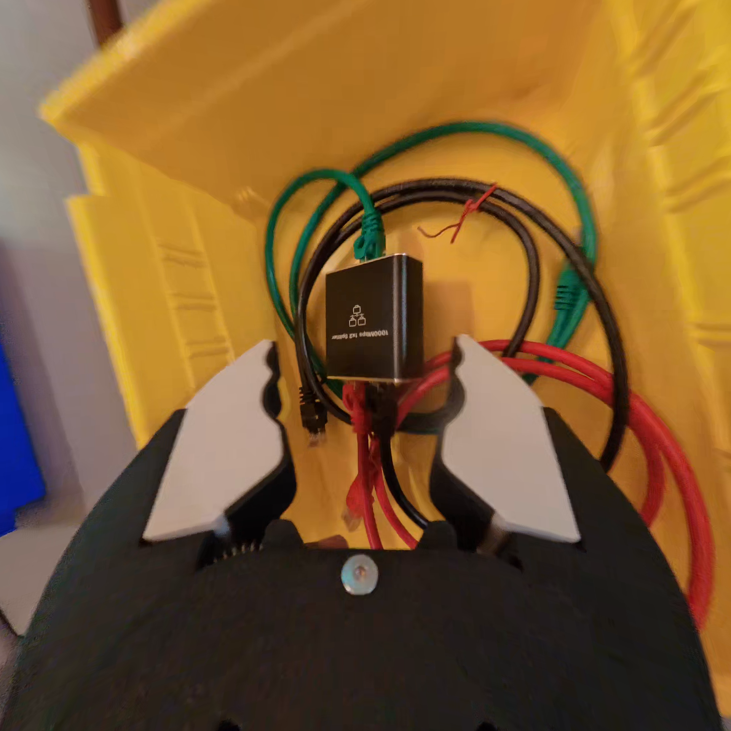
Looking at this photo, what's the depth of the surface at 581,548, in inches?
2.2 in
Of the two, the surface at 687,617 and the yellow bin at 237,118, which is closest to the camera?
the surface at 687,617
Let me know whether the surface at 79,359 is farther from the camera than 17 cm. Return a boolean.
true
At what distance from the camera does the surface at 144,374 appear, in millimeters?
124 mm
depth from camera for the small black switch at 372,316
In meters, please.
0.145 m
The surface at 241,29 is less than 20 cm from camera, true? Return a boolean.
true
